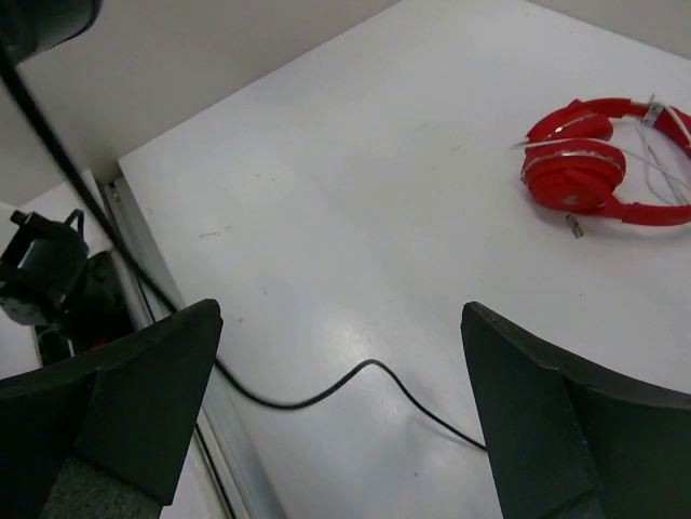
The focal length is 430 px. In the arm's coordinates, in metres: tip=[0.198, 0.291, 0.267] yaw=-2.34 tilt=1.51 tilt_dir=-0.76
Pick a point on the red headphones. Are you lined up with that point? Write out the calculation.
Red headphones: pixel (572, 175)
Going straight down, the gripper lands at: (413, 457)
Gap right in the image ≈ 0.175 m
Gap up in the image ≈ 0.225 m
Image right, in the arm's axes = (cos(yaw), sin(yaw)) = (cos(-2.34), sin(-2.34)) = (-0.696, -0.718)
Image up, in the arm's axes = (-sin(yaw), cos(yaw)) = (0.718, -0.696)
Move = gap right × image right + gap up × image up = 0.175 × (-0.696, -0.718) + 0.225 × (0.718, -0.696) = (0.040, -0.282) m
Goal = tip + move = (0.198, 0.291) + (0.040, -0.282) = (0.238, 0.009) m
Distance to move = √(0.040² + (-0.282)²) = 0.285 m
Lined up (within 0.02 m)? 0.285 ≥ 0.02, so no
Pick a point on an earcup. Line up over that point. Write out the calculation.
Earcup: pixel (600, 162)
Going straight down, the gripper lands at: (413, 457)
Gap right in the image ≈ 0.200 m
Gap up in the image ≈ 0.229 m
Image right, in the arm's axes = (cos(yaw), sin(yaw)) = (cos(-2.34), sin(-2.34)) = (-0.696, -0.718)
Image up, in the arm's axes = (-sin(yaw), cos(yaw)) = (0.718, -0.696)
Move = gap right × image right + gap up × image up = 0.200 × (-0.696, -0.718) + 0.229 × (0.718, -0.696) = (0.025, -0.303) m
Goal = tip + move = (0.198, 0.291) + (0.025, -0.303) = (0.223, -0.012) m
Distance to move = √(0.025² + (-0.303)²) = 0.304 m
Lined up before moving (within 0.02 m)? 0.304 ≥ 0.02, so no
